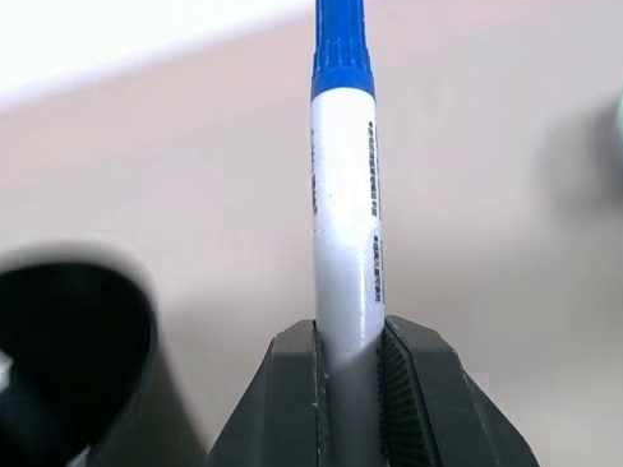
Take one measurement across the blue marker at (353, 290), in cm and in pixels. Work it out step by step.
Real span ≈ 1.2 cm
Edges: (316, 292), (383, 289)
Apparent span = sqrt((383 - 316)^2 + (292 - 289)^2) = 67 px
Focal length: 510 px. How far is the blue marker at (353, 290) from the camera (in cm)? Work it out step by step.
Depth = focal length * real span / apparent span = 510 * 1.2 / 67 = 9.1 cm
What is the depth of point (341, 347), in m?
0.09
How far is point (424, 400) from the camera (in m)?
0.07
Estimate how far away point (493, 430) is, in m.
0.06
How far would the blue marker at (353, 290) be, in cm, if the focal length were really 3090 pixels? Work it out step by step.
Depth = focal length * real span / apparent span = 3090 * 1.2 / 67 = 55.3 cm
